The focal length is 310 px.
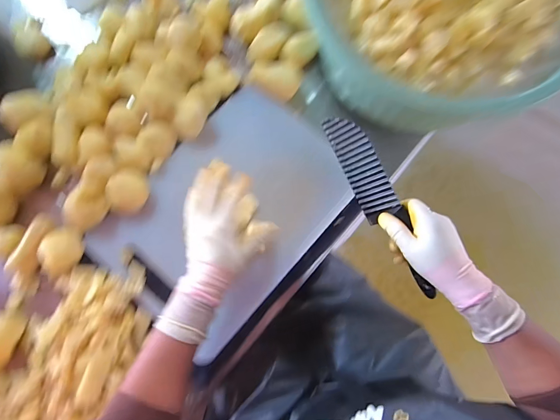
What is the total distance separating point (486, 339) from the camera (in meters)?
0.337

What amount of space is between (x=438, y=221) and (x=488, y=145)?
67.4 cm

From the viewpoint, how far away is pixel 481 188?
3.020 feet

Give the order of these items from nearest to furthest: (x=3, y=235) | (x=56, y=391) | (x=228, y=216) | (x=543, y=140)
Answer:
(x=228, y=216)
(x=56, y=391)
(x=3, y=235)
(x=543, y=140)

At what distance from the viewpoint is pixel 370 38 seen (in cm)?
41.2

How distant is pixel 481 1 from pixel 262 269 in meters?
0.480

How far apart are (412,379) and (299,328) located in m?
0.168

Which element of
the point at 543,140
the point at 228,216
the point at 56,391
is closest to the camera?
the point at 228,216

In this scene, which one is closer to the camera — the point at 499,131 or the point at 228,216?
the point at 228,216

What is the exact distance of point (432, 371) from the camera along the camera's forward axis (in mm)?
417

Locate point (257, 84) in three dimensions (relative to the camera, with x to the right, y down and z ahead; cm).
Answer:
(-3.8, -21.7, 54.1)

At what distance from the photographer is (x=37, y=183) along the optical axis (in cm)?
50.0

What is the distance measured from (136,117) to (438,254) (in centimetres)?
48.2

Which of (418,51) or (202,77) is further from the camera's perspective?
(202,77)

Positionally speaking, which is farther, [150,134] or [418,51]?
[150,134]

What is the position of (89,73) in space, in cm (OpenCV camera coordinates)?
(-31.2, -22.3, 51.2)

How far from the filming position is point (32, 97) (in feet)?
1.713

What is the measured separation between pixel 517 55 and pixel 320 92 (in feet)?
0.945

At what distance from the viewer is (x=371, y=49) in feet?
1.357

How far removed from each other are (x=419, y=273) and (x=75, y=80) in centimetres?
60.1

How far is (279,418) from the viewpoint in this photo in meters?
0.418

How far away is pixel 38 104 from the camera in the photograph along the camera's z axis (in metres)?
0.512

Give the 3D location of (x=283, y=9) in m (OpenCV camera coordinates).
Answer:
(0.006, -0.363, 0.566)
